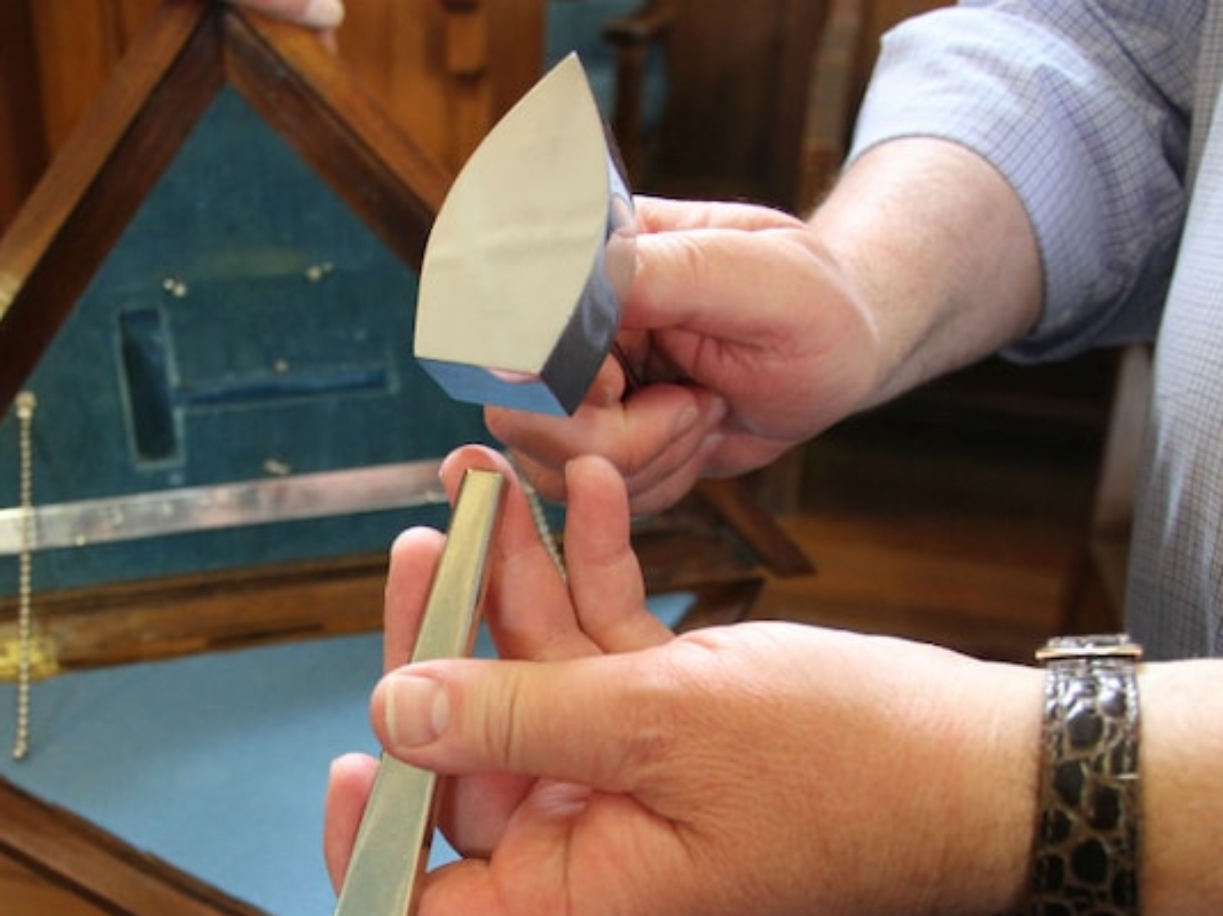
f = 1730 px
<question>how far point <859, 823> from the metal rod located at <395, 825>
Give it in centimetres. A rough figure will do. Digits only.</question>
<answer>9</answer>
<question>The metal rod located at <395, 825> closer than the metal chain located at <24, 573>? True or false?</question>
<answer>True</answer>
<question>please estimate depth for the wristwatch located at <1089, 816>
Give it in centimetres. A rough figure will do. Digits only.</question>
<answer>33</answer>
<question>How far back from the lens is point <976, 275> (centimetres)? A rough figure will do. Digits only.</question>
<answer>47</answer>
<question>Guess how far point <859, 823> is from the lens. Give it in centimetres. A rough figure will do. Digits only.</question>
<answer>34</answer>
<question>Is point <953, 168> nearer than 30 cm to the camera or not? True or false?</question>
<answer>False</answer>
